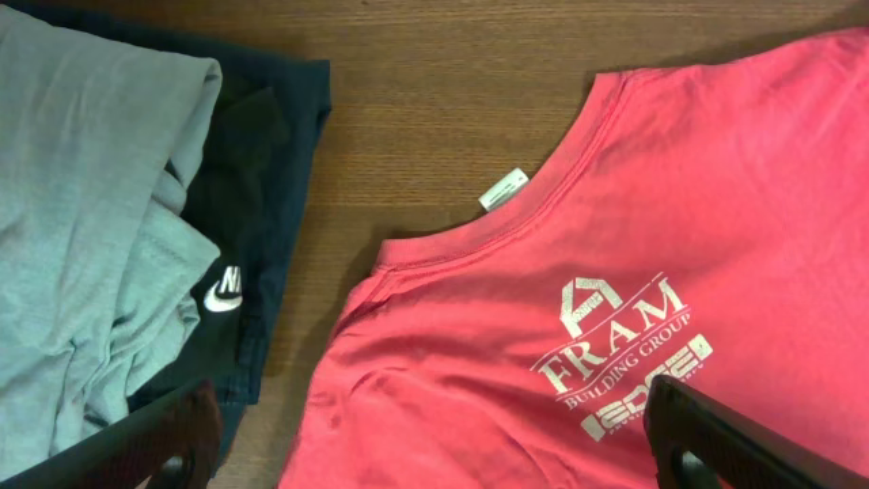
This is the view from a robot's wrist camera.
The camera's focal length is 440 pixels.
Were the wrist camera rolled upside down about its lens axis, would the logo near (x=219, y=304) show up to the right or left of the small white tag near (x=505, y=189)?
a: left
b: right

b

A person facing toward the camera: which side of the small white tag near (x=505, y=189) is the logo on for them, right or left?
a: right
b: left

a

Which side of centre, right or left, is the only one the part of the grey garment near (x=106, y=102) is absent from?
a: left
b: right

b

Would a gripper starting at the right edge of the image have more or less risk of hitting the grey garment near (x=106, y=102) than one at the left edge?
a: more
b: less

b

